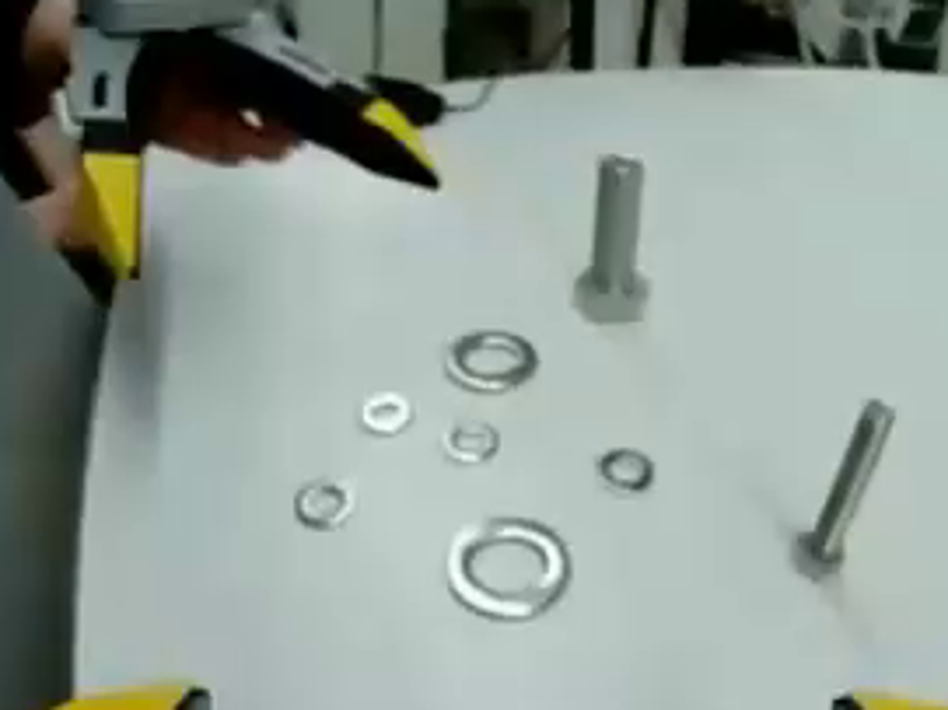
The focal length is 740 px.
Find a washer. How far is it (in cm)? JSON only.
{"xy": [505, 606], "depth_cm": 20.1}
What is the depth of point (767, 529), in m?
0.219
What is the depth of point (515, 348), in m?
0.299
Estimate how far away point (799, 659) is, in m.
0.182
